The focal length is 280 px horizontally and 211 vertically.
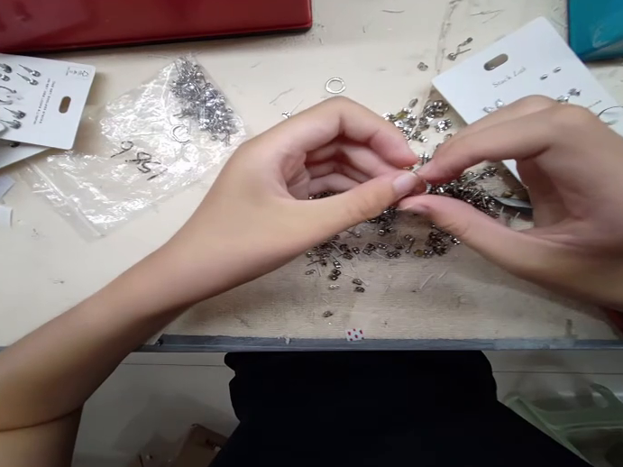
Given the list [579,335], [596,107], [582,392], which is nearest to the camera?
[596,107]

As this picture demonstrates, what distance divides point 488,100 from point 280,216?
0.510ft

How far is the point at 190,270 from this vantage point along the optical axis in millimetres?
109

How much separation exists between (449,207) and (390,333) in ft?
0.473

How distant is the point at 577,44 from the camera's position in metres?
0.154

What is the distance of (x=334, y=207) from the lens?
107 millimetres

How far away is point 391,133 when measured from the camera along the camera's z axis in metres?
0.103

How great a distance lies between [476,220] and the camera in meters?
0.115

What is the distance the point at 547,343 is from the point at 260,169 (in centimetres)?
24.9

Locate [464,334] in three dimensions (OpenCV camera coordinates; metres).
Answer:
(0.105, 0.091, 0.212)

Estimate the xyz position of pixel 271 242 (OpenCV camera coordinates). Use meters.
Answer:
(-0.015, 0.004, 0.104)

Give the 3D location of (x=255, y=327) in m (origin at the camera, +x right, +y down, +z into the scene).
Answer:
(-0.041, 0.089, 0.215)

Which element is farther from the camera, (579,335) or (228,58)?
(579,335)

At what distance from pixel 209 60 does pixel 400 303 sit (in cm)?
24.8

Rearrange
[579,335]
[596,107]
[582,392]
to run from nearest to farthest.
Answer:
[596,107], [579,335], [582,392]

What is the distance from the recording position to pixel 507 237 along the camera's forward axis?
114mm

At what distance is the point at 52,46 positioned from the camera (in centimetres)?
15.5

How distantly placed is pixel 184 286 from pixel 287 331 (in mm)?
125

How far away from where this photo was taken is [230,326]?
21.5cm

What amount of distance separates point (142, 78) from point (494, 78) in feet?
0.702

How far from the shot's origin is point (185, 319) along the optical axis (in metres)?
0.213

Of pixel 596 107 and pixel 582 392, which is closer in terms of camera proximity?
pixel 596 107

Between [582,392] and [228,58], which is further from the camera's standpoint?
[582,392]
